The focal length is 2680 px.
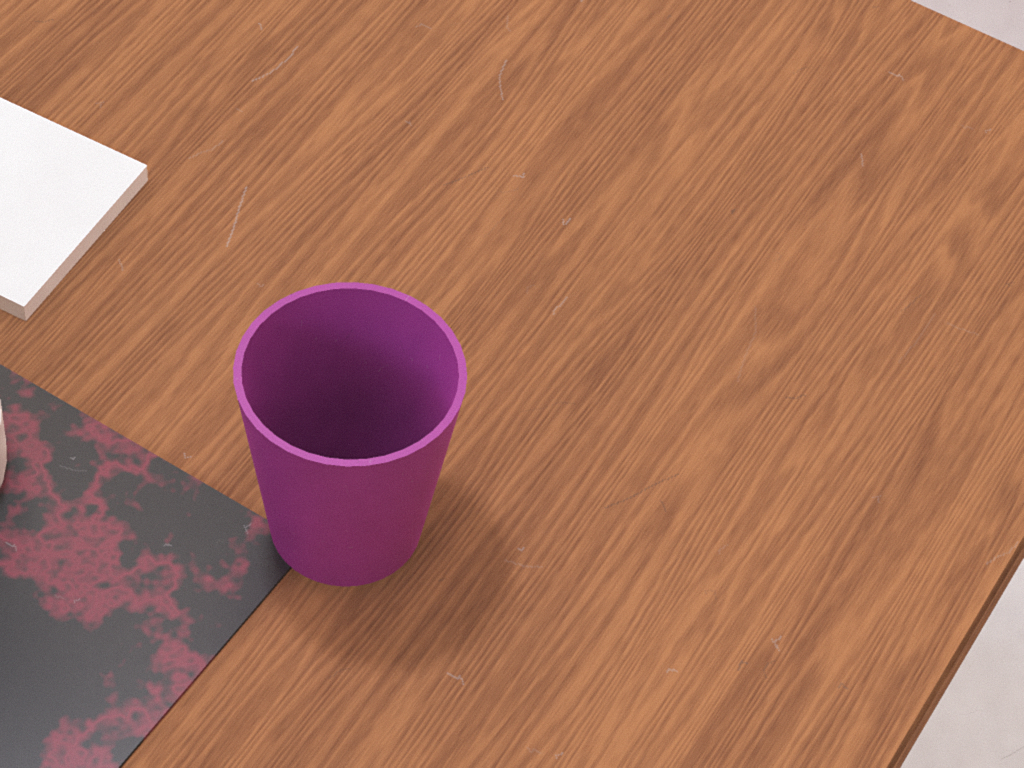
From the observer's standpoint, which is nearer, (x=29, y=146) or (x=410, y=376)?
(x=410, y=376)

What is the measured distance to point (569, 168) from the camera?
1190mm

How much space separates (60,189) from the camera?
115.0 cm

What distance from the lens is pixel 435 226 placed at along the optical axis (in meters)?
1.16

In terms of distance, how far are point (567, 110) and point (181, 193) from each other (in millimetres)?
179

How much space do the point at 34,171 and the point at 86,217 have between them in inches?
1.38

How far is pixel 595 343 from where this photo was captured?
1130mm

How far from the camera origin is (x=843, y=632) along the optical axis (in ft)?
3.44

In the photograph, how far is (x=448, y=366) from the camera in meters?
1.00

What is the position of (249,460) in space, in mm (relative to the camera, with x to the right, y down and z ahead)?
(-106, 31, 1081)

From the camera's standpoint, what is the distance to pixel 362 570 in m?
1.03

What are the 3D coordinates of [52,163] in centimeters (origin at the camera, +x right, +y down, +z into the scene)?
(-19.8, -9.5, 115.9)

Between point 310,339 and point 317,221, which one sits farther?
point 317,221

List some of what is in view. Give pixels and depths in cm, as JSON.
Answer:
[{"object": "cup", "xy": [348, 406], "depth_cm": 105.5}]

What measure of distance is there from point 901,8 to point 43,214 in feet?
1.37

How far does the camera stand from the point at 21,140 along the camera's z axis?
3.825 ft

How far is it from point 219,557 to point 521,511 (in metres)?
0.12

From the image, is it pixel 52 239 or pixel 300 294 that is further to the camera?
pixel 52 239
